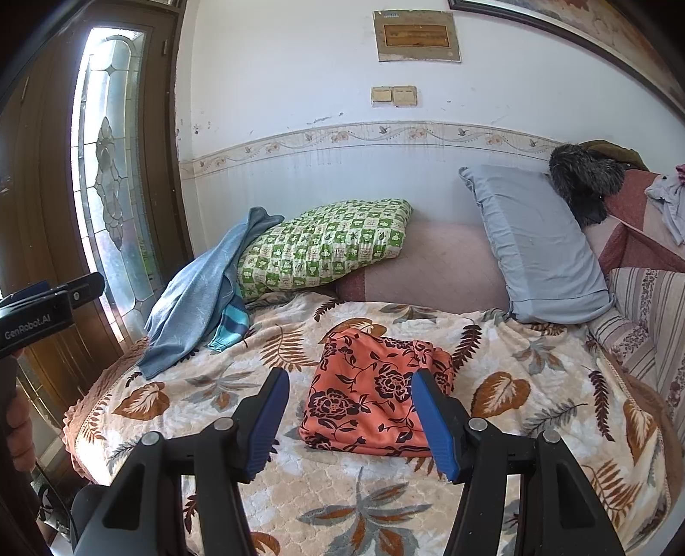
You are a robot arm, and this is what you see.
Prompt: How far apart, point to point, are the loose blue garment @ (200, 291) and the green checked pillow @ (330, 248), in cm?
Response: roughly 39.1 cm

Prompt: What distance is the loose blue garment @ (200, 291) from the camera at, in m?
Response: roughly 0.678 m

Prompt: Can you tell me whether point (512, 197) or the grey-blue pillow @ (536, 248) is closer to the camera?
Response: the grey-blue pillow @ (536, 248)

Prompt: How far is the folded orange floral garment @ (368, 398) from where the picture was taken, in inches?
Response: roughly 15.2 in

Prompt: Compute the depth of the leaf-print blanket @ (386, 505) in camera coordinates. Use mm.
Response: roughly 248 mm

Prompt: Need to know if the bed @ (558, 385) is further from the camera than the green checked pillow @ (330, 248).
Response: no

